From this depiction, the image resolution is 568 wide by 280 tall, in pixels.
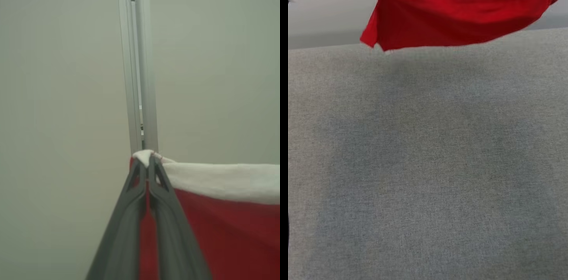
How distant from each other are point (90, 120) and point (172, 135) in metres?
0.218

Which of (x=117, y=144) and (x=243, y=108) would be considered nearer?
(x=117, y=144)

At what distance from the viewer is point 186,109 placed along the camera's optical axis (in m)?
0.516

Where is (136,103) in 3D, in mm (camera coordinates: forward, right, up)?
(476, -8, 90)

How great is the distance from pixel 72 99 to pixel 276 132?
0.636 m

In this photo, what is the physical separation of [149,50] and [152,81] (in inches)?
2.75

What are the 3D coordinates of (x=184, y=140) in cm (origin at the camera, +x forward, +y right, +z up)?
(53.1, 12.6, -0.3)

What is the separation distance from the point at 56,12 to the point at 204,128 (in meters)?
0.456

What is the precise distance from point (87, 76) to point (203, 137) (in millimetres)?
348

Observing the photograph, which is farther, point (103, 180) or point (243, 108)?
point (243, 108)

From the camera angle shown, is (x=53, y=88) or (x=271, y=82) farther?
(x=271, y=82)

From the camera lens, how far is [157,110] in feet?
1.621

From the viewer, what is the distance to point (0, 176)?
0.414 m

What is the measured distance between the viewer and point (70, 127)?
0.442 metres

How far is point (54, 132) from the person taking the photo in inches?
17.13

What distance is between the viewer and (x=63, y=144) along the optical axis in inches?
17.42

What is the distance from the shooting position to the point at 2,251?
0.427 meters

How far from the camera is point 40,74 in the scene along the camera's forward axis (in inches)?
17.00

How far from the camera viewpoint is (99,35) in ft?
1.449

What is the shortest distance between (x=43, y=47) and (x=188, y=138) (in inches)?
16.25

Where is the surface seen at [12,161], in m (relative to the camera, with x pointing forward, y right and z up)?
(0.418, -0.274, -0.047)
